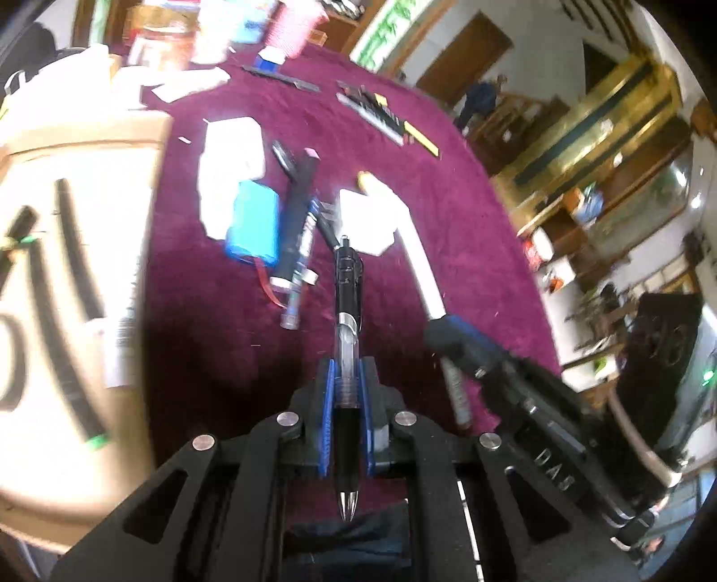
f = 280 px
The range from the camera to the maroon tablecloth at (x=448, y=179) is 42.8 centimeters.
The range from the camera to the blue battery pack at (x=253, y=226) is 18.3 centimeters.
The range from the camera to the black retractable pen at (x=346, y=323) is 12.9 centimeters.
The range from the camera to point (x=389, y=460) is 6.6 centimeters.
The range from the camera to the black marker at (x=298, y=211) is 20.9 centimeters.
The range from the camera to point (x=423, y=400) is 20.9 centimeters.
